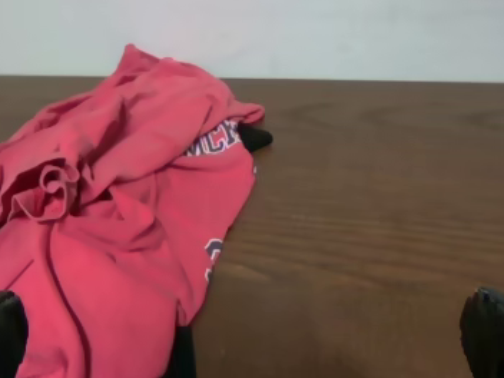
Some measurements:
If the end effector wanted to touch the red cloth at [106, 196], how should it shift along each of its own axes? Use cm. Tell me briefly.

Go 9.6 centimetres left, 9.8 centimetres down and 20.2 centimetres forward.

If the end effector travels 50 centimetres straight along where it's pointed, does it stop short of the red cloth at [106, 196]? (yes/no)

No

